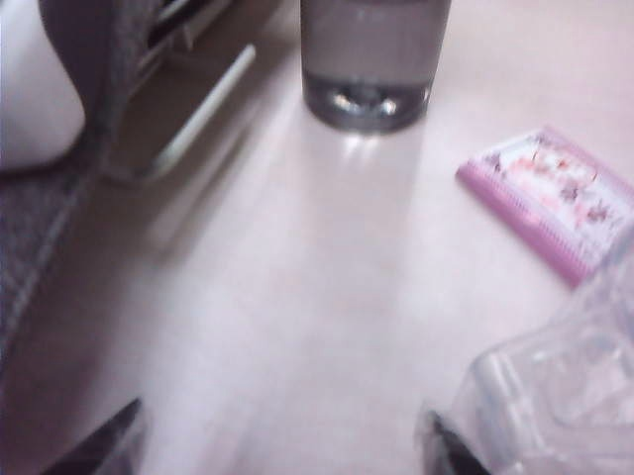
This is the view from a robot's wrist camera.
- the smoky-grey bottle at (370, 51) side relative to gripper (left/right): right
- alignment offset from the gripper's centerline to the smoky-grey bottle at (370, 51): right by 2.8 centimetres; up by 5.4 centimetres
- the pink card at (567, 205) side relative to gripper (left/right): right
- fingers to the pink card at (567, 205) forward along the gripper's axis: 11.5 centimetres
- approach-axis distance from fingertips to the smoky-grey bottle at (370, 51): 15.6 centimetres
